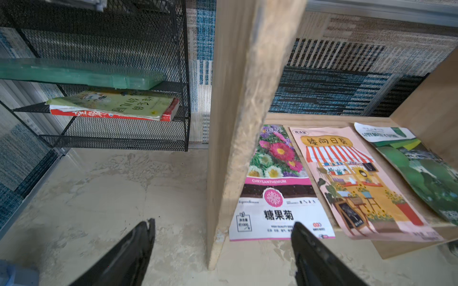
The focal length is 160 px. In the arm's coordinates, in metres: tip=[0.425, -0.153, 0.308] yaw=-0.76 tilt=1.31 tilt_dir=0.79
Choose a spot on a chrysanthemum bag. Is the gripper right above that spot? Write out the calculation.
Chrysanthemum bag: pixel (277, 188)
Going straight down, the gripper lands: below the picture
Gap right in the picture ≈ 0.076 m
Gap up in the picture ≈ 0.072 m
Picture right, in the arm's axes = (cos(yaw), sin(yaw)) = (cos(-0.76), sin(-0.76)) = (0.725, -0.689)
Picture up, in the arm's axes = (-sin(yaw), cos(yaw)) = (0.689, 0.725)
Move = gap right × picture right + gap up × picture up = 0.076 × (0.725, -0.689) + 0.072 × (0.689, 0.725) = (0.105, 0.000) m
New position = tip + move = (0.425, -0.153) + (0.105, 0.000) = (0.530, -0.153) m
Distance to move = √(0.105² + 0.000²) = 0.105 m
Lined up (within 0.02 m)? 0.105 ≥ 0.02, so no
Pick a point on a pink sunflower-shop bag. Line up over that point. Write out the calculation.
Pink sunflower-shop bag: pixel (357, 182)
Going straight down, the gripper lands: below the picture
Gap right in the picture ≈ 0.186 m
Gap up in the picture ≈ 0.084 m
Picture right, in the arm's axes = (cos(yaw), sin(yaw)) = (cos(-0.76), sin(-0.76)) = (0.725, -0.689)
Picture up, in the arm's axes = (-sin(yaw), cos(yaw)) = (0.689, 0.725)
Move = gap right × picture right + gap up × picture up = 0.186 × (0.725, -0.689) + 0.084 × (0.689, 0.725) = (0.193, -0.067) m
New position = tip + move = (0.425, -0.153) + (0.193, -0.067) = (0.618, -0.220) m
Distance to move = √(0.193² + (-0.067)²) = 0.204 m
Lined up before moving (within 0.02 m)? 0.204 ≥ 0.02, so no
